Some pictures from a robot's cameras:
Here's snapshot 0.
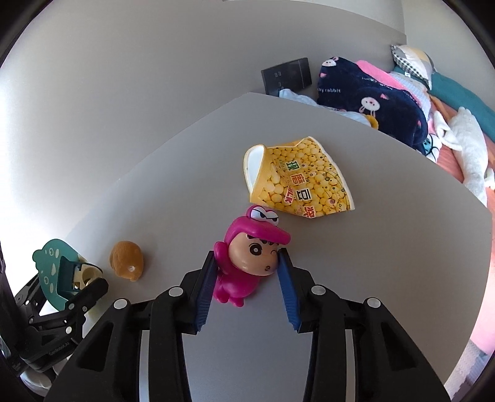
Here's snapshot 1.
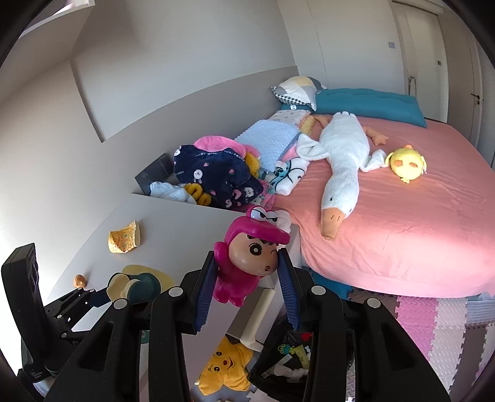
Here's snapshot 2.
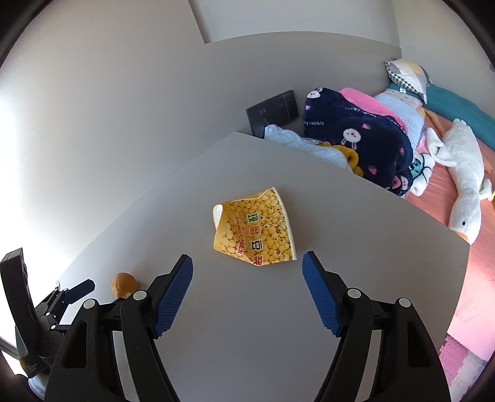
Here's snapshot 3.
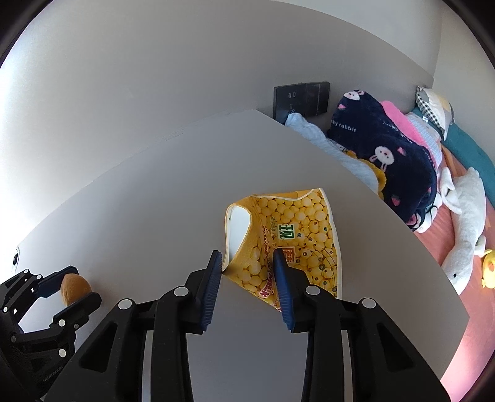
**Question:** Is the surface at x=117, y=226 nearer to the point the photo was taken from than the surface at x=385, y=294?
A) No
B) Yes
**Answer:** A) No

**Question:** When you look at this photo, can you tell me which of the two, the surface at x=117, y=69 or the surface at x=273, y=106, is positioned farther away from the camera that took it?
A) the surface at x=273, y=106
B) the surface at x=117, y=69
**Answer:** A) the surface at x=273, y=106

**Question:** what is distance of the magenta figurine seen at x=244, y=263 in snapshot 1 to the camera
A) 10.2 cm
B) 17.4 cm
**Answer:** A) 10.2 cm

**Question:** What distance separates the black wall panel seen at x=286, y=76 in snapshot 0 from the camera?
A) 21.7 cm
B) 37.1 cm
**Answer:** B) 37.1 cm

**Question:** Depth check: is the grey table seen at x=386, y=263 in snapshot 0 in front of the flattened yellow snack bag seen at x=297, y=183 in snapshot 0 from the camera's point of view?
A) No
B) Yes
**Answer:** B) Yes

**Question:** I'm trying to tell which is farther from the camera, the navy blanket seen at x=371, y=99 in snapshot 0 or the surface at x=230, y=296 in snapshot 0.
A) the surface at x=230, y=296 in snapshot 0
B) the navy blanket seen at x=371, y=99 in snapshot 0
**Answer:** B) the navy blanket seen at x=371, y=99 in snapshot 0

